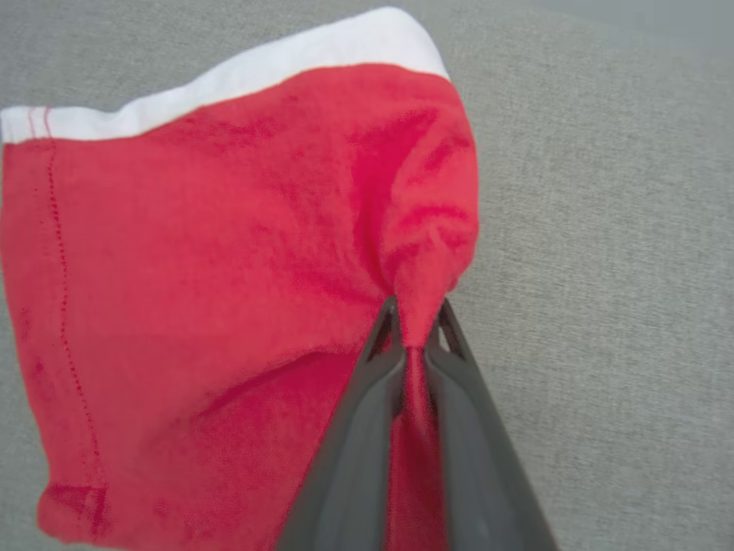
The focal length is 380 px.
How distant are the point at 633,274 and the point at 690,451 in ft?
0.266

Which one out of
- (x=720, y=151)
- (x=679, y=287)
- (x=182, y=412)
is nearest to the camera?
(x=182, y=412)

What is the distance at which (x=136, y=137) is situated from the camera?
17.2 cm

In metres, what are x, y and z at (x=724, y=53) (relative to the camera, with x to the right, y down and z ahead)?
(0.229, -0.143, 0.214)

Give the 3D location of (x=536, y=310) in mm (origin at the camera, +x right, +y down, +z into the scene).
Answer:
(76, 16, 165)

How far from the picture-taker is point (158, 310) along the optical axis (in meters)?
0.154

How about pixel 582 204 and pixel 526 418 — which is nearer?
pixel 526 418

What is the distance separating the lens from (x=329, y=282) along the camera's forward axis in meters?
0.146

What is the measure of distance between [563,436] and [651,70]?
21.4 centimetres

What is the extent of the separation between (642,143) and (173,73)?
24.9cm

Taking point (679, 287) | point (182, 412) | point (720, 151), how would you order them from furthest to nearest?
point (720, 151) → point (679, 287) → point (182, 412)

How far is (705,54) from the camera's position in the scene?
21.3 centimetres

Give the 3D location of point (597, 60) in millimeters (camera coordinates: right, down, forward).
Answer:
(134, -126, 206)

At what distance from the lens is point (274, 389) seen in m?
0.145

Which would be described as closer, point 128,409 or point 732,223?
point 128,409

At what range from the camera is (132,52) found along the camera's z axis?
20.3cm

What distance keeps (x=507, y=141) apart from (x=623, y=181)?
63 mm

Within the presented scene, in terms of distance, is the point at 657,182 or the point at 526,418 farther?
the point at 657,182

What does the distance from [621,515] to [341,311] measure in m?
0.144

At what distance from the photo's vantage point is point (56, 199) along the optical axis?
0.537 ft

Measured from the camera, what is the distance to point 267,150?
16.1 cm

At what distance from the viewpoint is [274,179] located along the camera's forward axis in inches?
6.25

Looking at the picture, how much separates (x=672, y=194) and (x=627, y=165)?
27mm
